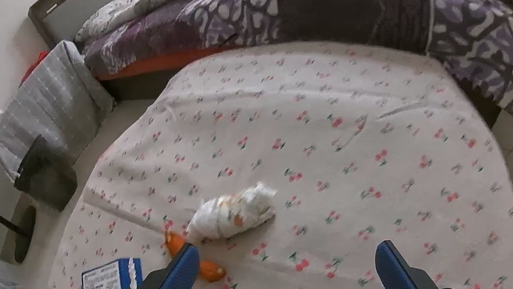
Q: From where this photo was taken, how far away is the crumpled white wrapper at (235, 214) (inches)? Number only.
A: 8.1
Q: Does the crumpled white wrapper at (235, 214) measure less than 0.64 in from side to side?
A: No
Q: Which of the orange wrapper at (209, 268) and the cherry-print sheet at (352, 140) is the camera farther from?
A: cherry-print sheet
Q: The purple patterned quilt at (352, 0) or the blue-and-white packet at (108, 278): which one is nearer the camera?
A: blue-and-white packet
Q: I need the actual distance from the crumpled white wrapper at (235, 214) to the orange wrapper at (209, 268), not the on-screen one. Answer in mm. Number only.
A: 52
